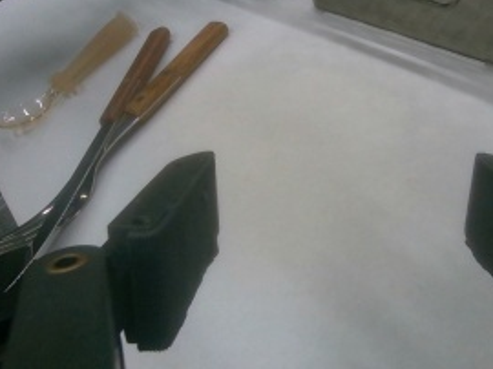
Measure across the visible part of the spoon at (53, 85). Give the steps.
Physical span ~ 12.4 cm
Opposite edges: (2, 127), (132, 23)
Span in the image = sqrt((132 - 2)**2 + (127 - 23)**2) = 166 px
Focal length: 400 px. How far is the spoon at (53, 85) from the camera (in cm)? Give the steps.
Distance = focal length * physical span / span in the image = 400 * 12.4 / 166 = 29.9 cm
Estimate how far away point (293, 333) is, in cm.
16.0
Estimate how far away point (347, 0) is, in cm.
26.4
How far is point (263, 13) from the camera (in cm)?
30.6
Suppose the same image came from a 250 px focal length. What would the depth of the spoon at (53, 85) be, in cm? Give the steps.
Distance = focal length * physical span / span in the image = 250 * 12.4 / 166 = 18.7 cm
